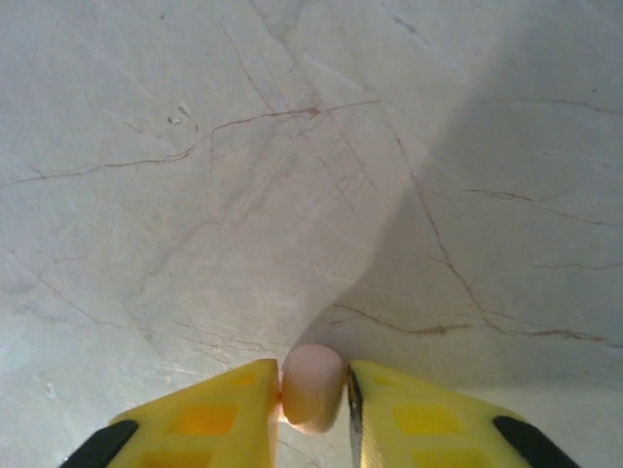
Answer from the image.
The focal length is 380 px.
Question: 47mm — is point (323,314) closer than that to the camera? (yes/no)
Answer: No.

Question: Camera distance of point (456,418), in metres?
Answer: 0.065m.

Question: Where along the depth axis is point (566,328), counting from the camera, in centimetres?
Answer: 7.2cm.

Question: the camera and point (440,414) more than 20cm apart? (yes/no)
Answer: No.

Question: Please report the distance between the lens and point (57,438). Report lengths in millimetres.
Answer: 165mm.

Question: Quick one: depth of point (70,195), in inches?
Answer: 4.7in.

